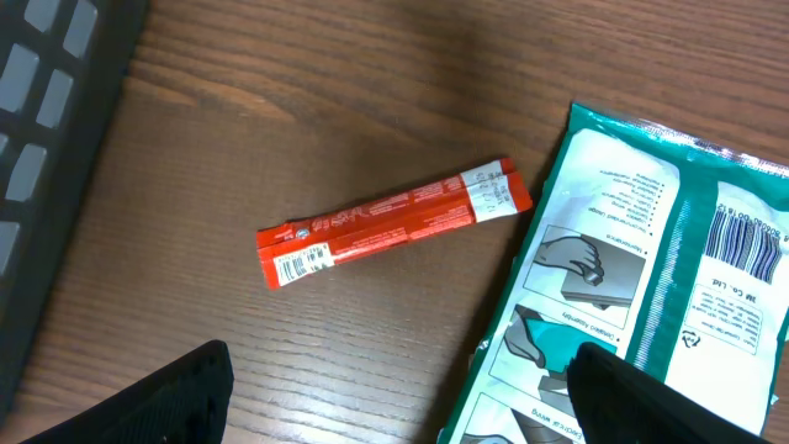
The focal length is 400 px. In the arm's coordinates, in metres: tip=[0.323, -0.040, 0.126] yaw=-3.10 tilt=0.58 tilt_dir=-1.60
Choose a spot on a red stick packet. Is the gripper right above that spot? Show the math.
Red stick packet: pixel (305, 246)
Where the gripper would land: (383, 309)
Error right in the image ≈ -0.045 m
Error up in the image ≈ 0.035 m
Image right, in the arm's axes = (cos(yaw), sin(yaw)) = (cos(-3.10), sin(-3.10)) = (-0.999, -0.042)
Image up, in the arm's axes = (-sin(yaw), cos(yaw)) = (0.042, -0.999)
Move = error right × image right + error up × image up = -0.045 × (-0.999, -0.042) + 0.035 × (0.042, -0.999) = (0.046, -0.033) m
New position = tip + move = (0.323, -0.040) + (0.046, -0.033) = (0.369, -0.073) m
Distance to move = √(0.046² + (-0.033)²) = 0.057 m
Lined up (within 0.02 m)? 0.057 ≥ 0.02, so no
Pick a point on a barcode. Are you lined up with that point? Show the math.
Barcode: pixel (744, 244)
Where the gripper would land: (383, 309)
Error right in the image ≈ 0.183 m
Error up in the image ≈ 0.036 m
Image right, in the arm's axes = (cos(yaw), sin(yaw)) = (cos(-3.10), sin(-3.10)) = (-0.999, -0.042)
Image up, in the arm's axes = (-sin(yaw), cos(yaw)) = (0.042, -0.999)
Move = error right × image right + error up × image up = 0.183 × (-0.999, -0.042) + 0.036 × (0.042, -0.999) = (-0.181, -0.044) m
New position = tip + move = (0.323, -0.040) + (-0.181, -0.044) = (0.142, -0.084) m
Distance to move = √((-0.181)² + (-0.044)²) = 0.186 m
Lined up (within 0.02 m)? 0.186 ≥ 0.02, so no
